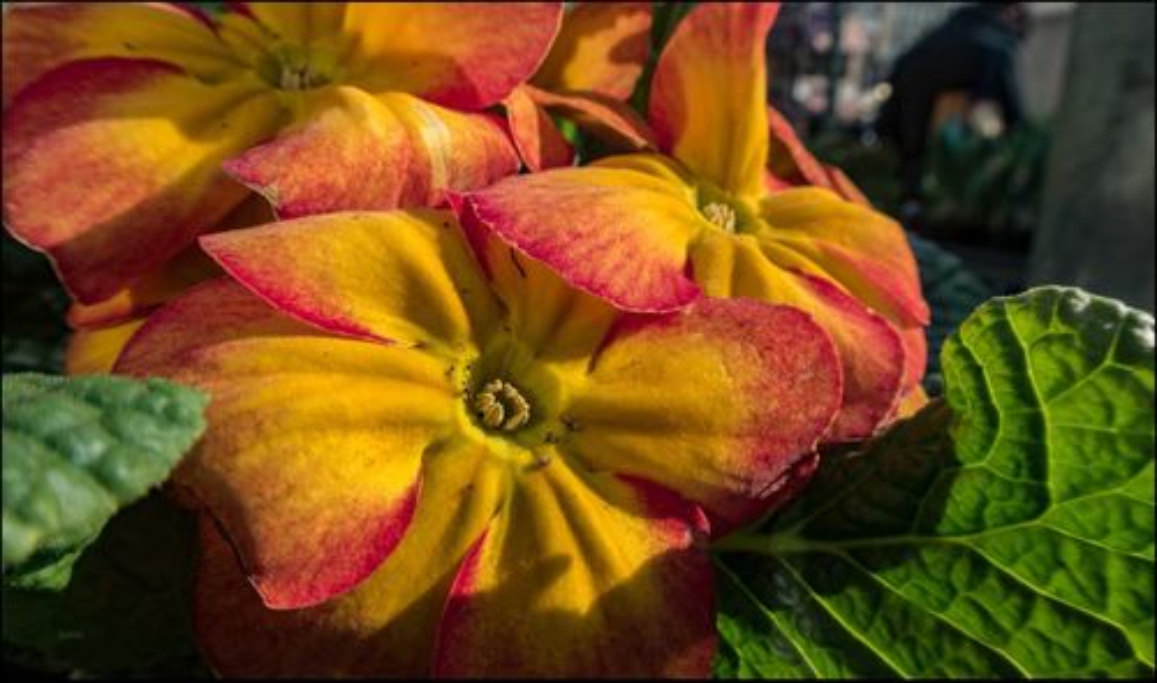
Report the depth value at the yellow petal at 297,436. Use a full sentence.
The camera is separated from the yellow petal at 297,436 by 6.4 in.
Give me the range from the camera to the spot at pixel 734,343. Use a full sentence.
The distance between the camera and the spot at pixel 734,343 comes out to 6.6 in.
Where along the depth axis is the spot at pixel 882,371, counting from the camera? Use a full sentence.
By my estimate, the spot at pixel 882,371 is 6.7 in from the camera.
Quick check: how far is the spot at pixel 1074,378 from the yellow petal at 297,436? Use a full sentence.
The spot at pixel 1074,378 and the yellow petal at 297,436 are 2.3 in apart.
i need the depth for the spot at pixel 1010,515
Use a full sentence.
Looking through the camera, the spot at pixel 1010,515 is about 6.6 in away.
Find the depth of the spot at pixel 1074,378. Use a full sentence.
By my estimate, the spot at pixel 1074,378 is 6.5 in from the camera.
